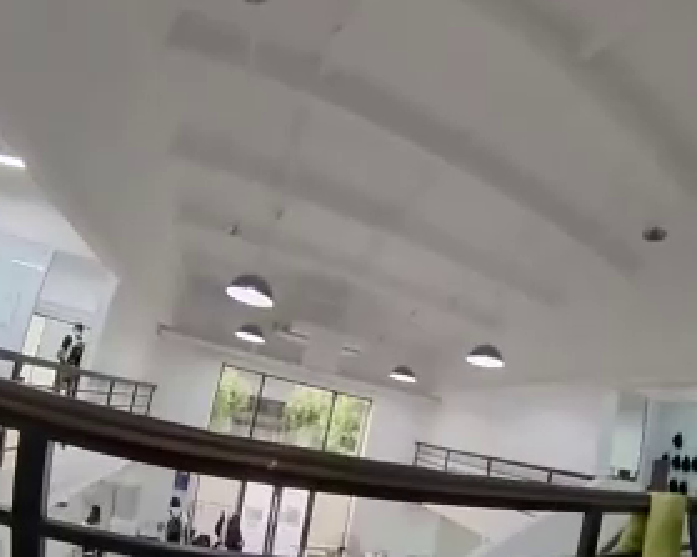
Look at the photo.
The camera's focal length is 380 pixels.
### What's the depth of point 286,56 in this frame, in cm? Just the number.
314

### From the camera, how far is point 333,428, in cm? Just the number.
687

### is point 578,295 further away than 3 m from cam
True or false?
True

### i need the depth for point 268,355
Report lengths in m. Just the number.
7.15

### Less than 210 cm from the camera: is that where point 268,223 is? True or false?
False

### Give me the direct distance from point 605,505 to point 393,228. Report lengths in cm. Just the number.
403

